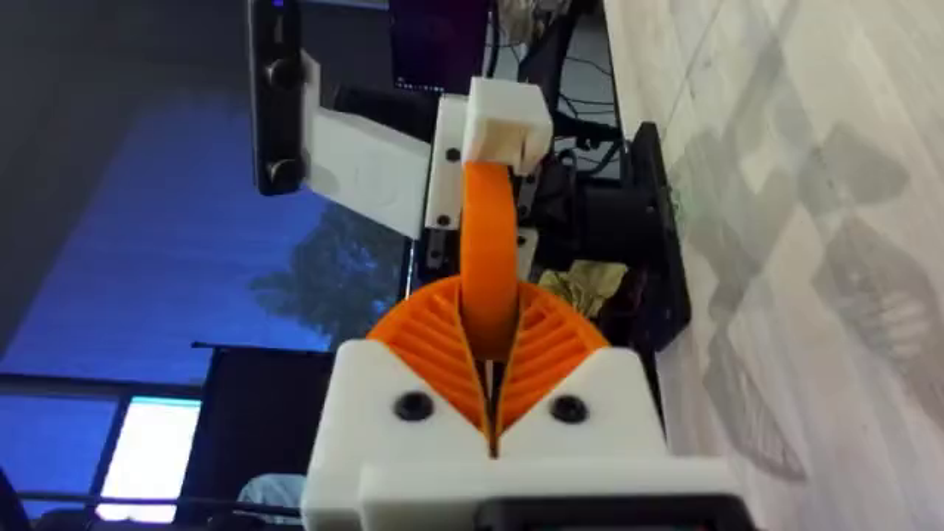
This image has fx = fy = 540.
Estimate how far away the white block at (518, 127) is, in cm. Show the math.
Real span ~ 3.5 cm
Opposite edges: (467, 120), (551, 133)
Span in the image = sqrt((551 - 467)**2 + (133 - 120)**2) = 85 px
Distance = focal length * real span / span in the image = 540 * 3.5 / 85 = 22.2 cm
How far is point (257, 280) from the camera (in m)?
2.42
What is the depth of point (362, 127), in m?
0.33
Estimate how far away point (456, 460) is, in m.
0.12
